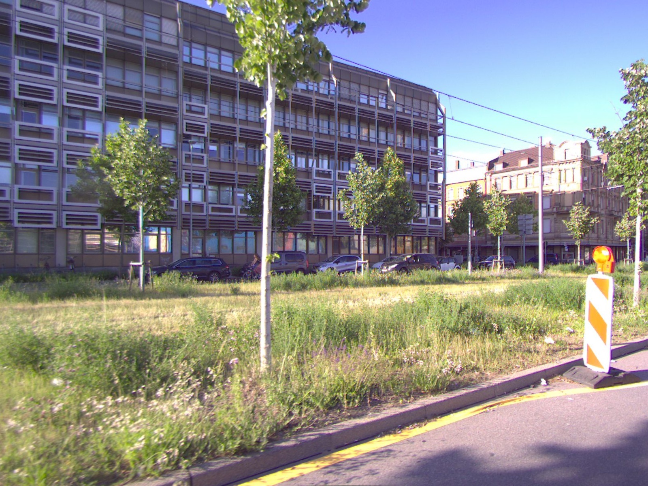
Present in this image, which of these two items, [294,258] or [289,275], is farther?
[294,258]

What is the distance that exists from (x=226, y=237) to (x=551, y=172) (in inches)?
2157

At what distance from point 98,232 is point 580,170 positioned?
66848mm

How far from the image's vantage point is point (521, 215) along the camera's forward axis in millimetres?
42937

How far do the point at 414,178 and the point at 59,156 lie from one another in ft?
111

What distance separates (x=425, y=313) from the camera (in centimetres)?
586

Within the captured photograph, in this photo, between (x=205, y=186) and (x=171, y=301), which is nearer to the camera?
(x=171, y=301)

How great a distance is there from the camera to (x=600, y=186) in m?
67.2

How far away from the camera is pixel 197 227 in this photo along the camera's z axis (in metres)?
36.2

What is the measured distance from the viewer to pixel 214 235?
3703cm

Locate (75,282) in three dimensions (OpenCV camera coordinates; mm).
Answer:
(-7689, 1173, 12952)

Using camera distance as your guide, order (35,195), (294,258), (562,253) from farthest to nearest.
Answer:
(562,253) > (35,195) > (294,258)

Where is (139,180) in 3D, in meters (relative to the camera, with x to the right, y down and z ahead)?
(-6.48, -2.13, 14.65)

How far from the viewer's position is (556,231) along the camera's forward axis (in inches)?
2484

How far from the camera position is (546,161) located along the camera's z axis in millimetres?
64596

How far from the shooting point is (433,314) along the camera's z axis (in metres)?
6.55

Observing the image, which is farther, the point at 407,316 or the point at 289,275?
the point at 289,275

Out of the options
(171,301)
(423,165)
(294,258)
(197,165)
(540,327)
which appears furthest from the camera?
(423,165)

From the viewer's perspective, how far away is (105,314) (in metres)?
8.44

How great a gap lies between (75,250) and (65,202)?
3326 millimetres

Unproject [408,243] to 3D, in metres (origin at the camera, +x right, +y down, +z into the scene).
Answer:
(11.55, 0.06, 53.64)

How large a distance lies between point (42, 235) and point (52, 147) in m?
5.84

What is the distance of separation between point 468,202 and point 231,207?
75.6 ft
